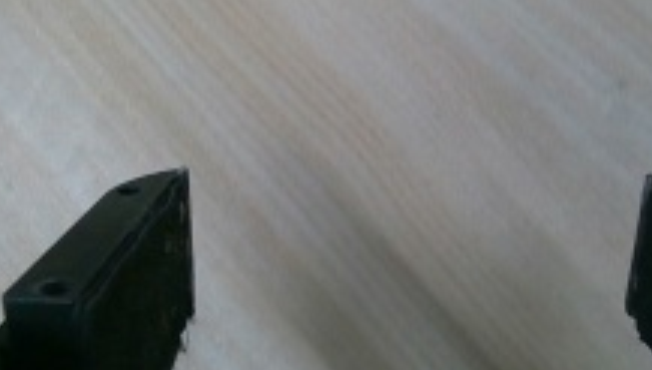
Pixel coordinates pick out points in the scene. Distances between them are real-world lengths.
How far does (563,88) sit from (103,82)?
0.316 feet

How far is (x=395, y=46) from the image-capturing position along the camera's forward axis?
13.5 cm

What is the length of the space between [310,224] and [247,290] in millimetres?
18

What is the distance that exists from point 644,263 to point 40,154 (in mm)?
118

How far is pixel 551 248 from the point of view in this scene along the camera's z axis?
12.7 centimetres

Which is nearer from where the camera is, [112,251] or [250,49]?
[112,251]

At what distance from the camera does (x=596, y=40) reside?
0.130m

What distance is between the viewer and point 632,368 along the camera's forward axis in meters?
0.123

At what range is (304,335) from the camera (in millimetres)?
131

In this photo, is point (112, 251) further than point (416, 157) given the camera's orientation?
No

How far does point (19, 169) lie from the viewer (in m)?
0.141

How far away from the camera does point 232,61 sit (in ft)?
0.454

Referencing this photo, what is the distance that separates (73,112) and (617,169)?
0.113m

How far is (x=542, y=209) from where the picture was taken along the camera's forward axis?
128mm

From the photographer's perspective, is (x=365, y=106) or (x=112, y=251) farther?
(x=365, y=106)

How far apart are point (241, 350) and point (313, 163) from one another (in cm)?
4.0

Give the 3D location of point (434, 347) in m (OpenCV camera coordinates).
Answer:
(0.021, 0.031, 0.128)

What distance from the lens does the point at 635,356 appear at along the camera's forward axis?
0.404 feet

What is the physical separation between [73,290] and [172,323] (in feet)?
0.081

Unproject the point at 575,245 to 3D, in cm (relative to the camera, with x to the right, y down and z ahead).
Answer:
(4.9, 1.2, 12.7)

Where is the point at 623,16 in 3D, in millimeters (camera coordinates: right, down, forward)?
(61, -34, 130)
